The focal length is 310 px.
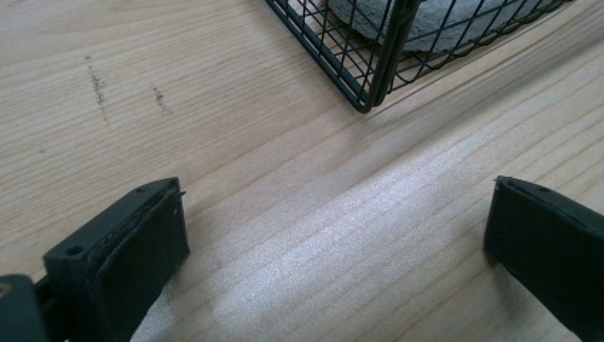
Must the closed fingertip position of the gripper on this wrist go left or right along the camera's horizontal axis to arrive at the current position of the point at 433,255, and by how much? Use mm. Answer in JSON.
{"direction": "right", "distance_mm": 31}

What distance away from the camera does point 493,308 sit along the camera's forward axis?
0.290ft

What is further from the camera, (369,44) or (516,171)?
(369,44)

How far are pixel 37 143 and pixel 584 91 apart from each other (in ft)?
0.698

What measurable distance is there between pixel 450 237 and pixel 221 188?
0.076m

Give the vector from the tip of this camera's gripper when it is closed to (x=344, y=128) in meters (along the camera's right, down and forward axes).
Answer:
(0.006, -0.023, 0.002)

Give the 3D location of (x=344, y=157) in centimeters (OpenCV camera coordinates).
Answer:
(1.5, -0.5, 11.0)

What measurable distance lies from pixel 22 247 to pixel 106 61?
79mm

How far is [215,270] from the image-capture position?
9.3cm

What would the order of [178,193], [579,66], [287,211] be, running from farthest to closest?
[579,66] > [287,211] > [178,193]

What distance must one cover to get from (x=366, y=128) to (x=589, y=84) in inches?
3.76

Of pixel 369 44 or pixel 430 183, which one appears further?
pixel 369 44

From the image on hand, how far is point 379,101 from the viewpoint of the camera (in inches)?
3.97

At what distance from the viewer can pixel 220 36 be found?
0.138 metres

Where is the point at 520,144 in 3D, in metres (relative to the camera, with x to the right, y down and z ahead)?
(0.080, -0.010, 0.113)

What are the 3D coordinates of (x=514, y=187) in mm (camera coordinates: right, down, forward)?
(52, 4, 75)

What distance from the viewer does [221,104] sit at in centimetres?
12.1

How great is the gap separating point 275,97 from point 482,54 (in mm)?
91

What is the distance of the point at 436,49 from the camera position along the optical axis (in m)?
0.125

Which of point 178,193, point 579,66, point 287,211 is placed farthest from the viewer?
point 579,66

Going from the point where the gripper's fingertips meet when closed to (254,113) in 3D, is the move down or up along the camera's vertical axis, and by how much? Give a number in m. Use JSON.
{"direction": "up", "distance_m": 0.030}

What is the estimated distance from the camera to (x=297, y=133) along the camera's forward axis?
0.115m

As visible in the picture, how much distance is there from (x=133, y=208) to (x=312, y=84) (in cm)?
8.3

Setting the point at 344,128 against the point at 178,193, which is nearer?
the point at 178,193

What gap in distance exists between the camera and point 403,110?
119 millimetres

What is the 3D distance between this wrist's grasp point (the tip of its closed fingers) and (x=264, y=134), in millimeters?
32

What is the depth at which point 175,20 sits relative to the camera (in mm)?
142
